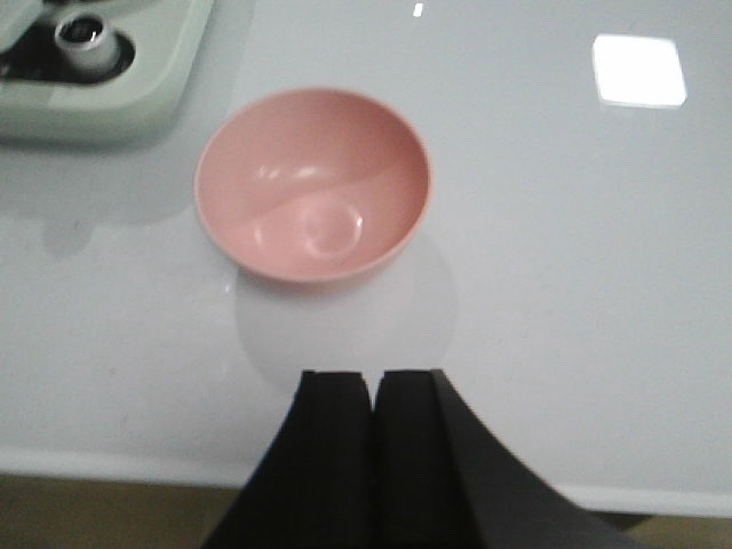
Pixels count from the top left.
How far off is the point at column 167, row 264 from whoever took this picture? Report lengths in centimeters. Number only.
35.5
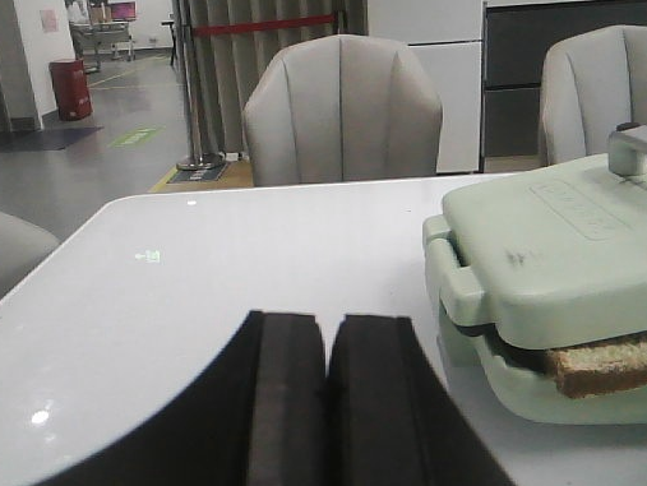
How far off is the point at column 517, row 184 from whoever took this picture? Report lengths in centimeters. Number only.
52.4
